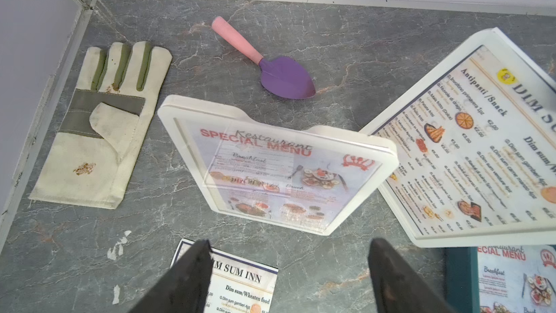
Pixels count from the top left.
In the pointing direction, the distance still to close between the jaws and the purple trowel at pixel <286, 79> is 322 mm.
The lateral offset of the DIM SUM INN menu at pixel <243, 281> from the gripper fingertips is 56 mm left.
Relative to where the jaws point in the wrist view, the DIM SUM INN menu at pixel <243, 281> is 223 mm down.
The fingertips would draw even with the white menu holder at pixel <283, 177> after a forward move of 98 mm.
In camera coordinates, the DIM SUM INN menu at pixel <243, 281> has a depth of 302 mm.
